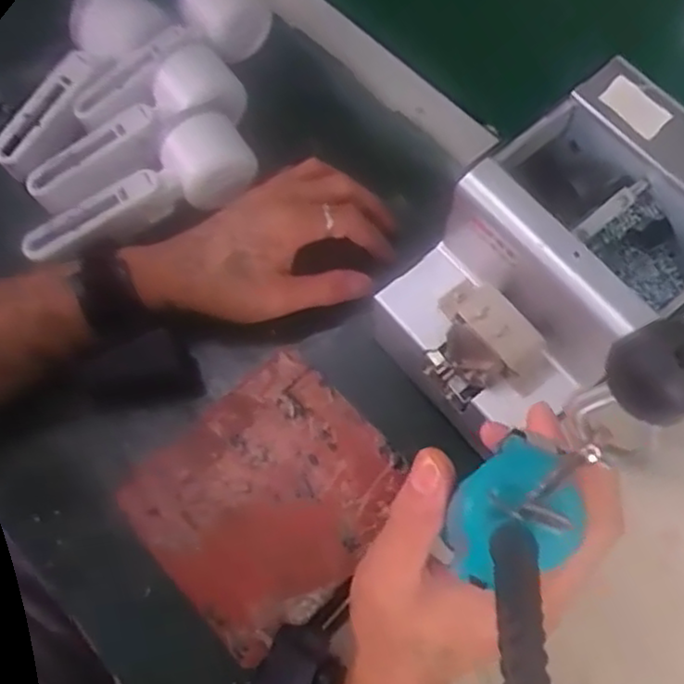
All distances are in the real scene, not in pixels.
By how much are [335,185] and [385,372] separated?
139 mm

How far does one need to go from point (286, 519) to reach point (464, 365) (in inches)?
5.36

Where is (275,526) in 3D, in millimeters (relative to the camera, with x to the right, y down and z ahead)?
(-38, 107, 407)

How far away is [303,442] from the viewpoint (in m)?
0.421

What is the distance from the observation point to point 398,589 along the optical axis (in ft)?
0.967

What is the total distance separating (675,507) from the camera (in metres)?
0.437

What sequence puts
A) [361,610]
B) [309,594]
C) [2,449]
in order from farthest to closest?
[2,449]
[309,594]
[361,610]

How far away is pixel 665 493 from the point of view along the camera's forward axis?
43.9cm

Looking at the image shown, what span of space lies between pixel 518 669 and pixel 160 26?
50.3 centimetres

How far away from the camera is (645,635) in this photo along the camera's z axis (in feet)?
1.369

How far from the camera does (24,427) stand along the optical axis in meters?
0.442

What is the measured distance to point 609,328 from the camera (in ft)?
1.194

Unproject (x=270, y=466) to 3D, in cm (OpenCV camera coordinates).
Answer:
(-4.3, 7.4, 41.7)

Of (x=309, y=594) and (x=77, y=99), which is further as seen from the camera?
(x=77, y=99)

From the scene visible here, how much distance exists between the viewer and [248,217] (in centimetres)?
44.1

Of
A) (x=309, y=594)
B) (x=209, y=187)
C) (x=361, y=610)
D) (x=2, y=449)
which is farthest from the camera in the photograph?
(x=209, y=187)

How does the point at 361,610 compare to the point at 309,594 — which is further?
the point at 309,594

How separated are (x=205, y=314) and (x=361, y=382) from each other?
0.129 meters

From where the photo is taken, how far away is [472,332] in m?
0.384

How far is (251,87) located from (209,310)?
196mm

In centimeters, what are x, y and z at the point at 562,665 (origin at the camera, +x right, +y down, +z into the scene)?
(12.5, 18.5, 40.0)

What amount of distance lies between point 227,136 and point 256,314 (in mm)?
126

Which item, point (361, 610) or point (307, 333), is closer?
point (361, 610)
